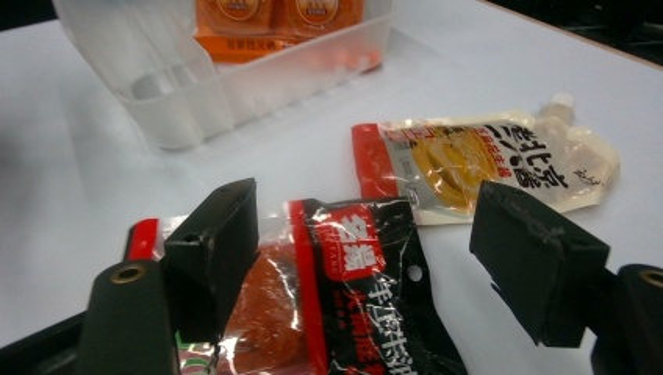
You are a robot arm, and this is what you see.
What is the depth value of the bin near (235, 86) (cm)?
About 23.4 cm

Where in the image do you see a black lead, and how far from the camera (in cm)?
I can't see the black lead here.

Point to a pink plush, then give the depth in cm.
This photo doesn't show any pink plush.

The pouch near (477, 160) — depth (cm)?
About 20.8 cm

